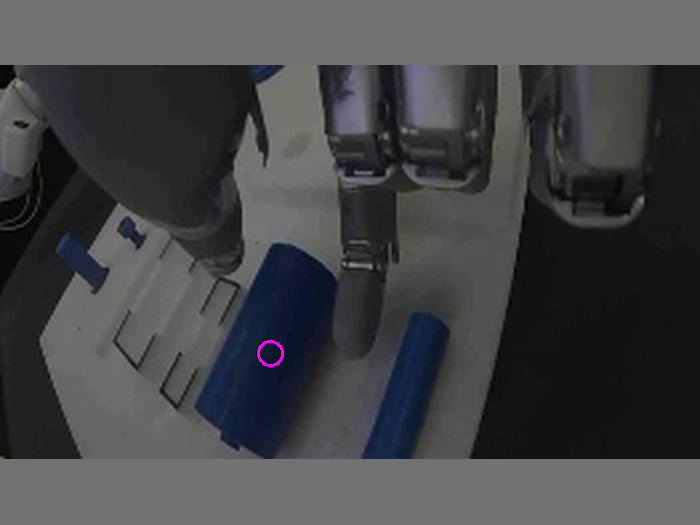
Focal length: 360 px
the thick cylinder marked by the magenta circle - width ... 0.033 m.
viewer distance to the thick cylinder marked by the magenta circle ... 0.119 m.
